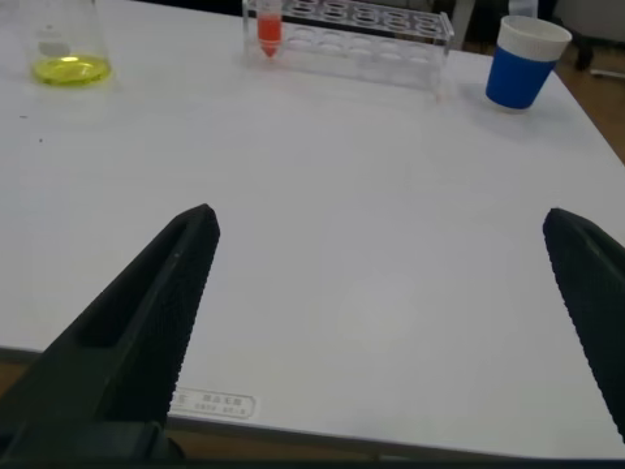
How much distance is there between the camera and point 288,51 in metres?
0.539

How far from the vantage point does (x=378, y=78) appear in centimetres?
51.7

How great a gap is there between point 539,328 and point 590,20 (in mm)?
3613

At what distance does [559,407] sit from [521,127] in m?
0.342

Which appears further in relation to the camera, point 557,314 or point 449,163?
point 449,163

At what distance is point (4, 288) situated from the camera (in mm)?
264

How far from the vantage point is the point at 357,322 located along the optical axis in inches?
10.29

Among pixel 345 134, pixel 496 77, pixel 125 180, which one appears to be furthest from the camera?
pixel 496 77

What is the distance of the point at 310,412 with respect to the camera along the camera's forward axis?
21.9cm

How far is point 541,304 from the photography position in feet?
0.918

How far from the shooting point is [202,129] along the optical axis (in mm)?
410

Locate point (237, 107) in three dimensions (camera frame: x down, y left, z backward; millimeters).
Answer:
(-131, 76, -447)

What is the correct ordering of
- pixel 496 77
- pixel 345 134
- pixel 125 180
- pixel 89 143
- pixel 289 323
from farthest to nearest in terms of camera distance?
pixel 496 77 > pixel 345 134 > pixel 89 143 > pixel 125 180 > pixel 289 323

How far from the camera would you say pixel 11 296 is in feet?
0.855

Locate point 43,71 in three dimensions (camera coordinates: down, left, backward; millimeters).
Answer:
(-159, 260, -433)

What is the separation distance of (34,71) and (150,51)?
0.433 ft

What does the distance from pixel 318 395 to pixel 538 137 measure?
389 mm

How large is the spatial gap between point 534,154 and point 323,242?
268mm

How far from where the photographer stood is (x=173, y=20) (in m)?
0.605

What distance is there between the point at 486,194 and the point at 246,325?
0.795 feet

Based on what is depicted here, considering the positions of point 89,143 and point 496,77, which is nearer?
point 89,143

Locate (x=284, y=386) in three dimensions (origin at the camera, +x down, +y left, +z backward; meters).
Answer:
(0.082, 0.015, -0.229)

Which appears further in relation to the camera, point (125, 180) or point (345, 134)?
point (345, 134)
